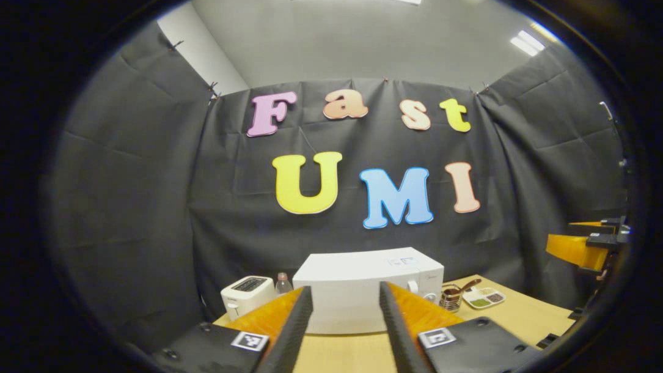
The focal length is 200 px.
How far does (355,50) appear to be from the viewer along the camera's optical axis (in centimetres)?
191.2

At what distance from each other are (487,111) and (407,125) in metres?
0.757

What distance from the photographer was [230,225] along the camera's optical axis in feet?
2.860

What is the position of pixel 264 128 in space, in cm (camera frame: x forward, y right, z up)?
(105.1, -39.4, 38.5)

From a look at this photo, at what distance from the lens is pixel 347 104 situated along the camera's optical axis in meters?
1.070

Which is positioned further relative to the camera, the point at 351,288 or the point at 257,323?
the point at 351,288

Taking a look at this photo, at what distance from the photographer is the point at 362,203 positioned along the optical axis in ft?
2.989

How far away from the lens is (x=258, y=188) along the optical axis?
0.932 m

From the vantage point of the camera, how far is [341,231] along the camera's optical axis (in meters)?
0.884

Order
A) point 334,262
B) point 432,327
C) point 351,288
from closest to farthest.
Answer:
point 432,327 < point 351,288 < point 334,262

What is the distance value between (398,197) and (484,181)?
1.945 ft

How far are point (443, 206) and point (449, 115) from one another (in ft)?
2.259

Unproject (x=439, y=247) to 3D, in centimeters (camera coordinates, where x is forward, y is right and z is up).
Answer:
(82.9, 54.3, -34.6)

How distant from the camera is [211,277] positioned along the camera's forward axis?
0.805m

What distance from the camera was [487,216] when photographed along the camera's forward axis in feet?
2.771

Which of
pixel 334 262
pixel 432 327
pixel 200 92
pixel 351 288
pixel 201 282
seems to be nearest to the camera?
pixel 432 327

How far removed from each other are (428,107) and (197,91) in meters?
1.518

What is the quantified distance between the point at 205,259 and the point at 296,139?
2.938ft

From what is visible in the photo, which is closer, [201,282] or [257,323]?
[257,323]

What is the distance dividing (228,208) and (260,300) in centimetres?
54.9

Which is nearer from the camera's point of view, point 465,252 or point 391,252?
point 391,252

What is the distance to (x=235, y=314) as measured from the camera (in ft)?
1.484

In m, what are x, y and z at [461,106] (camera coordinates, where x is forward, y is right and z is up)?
(1.049, 0.897, 0.668)
